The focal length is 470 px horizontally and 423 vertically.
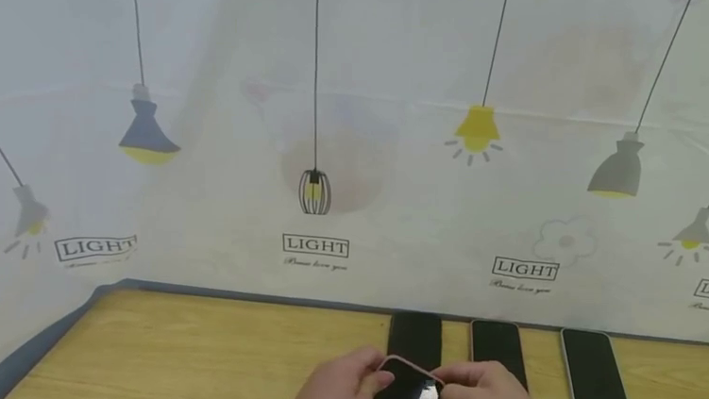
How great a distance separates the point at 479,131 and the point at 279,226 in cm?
29.8

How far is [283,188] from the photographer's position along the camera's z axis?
62.7cm

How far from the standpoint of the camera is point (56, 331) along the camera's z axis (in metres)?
0.67

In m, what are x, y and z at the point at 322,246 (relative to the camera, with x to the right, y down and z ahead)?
(-0.042, 0.074, 0.666)

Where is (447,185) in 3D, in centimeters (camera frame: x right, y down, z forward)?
(11.8, -2.0, 59.3)

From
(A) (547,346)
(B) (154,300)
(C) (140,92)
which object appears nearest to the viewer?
(C) (140,92)

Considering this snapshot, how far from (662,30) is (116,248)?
0.72 meters

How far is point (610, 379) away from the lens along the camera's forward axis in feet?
1.89

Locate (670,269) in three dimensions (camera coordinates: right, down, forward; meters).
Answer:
(0.435, 0.107, 0.594)

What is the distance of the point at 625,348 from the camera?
0.62 meters

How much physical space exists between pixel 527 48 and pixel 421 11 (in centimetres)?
12.0

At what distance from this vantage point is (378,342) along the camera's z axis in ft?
2.13

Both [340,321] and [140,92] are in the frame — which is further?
[340,321]

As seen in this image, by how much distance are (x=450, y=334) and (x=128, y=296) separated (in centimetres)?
48.9

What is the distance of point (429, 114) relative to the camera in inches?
21.64

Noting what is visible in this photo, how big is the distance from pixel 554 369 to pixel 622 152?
33.3cm

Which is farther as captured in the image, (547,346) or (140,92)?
(547,346)

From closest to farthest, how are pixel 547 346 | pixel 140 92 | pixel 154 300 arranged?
pixel 140 92, pixel 547 346, pixel 154 300

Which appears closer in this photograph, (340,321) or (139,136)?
(139,136)

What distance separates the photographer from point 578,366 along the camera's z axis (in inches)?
23.49

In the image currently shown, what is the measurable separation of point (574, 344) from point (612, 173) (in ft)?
0.92

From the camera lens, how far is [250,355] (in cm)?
63.3

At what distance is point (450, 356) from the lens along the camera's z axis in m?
0.64
